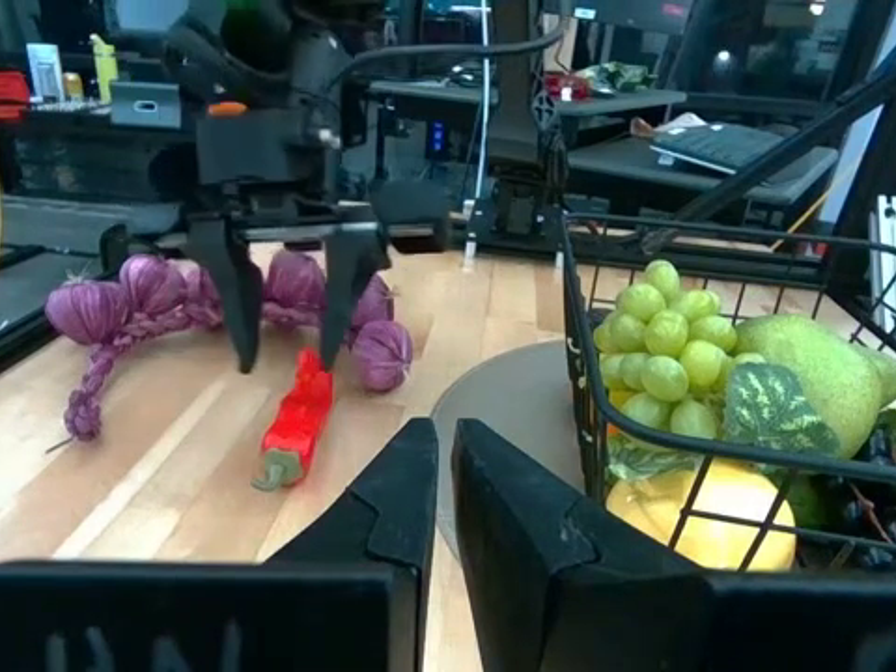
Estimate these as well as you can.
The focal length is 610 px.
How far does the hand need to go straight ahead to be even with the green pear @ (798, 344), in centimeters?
17.7 centimeters ahead.

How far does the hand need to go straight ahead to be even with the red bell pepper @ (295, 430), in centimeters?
23.2 centimeters ahead.

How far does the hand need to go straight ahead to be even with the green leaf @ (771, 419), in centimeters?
13.2 centimeters ahead.

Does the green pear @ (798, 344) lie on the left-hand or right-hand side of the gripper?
From what I can see, right.

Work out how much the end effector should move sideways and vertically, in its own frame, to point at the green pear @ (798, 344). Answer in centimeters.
To center the green pear @ (798, 344) on the tool axis, the gripper moves 18.8 centimeters right and 4.7 centimeters down.

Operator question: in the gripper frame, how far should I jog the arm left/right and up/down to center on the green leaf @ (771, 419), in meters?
It's 0.152 meters right and 0.064 meters down in the gripper's frame.

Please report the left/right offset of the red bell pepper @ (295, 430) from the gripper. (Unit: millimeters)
Approximately 69 millimeters left.

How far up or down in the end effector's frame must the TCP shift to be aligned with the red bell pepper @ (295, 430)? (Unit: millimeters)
Move the gripper 124 millimeters down.

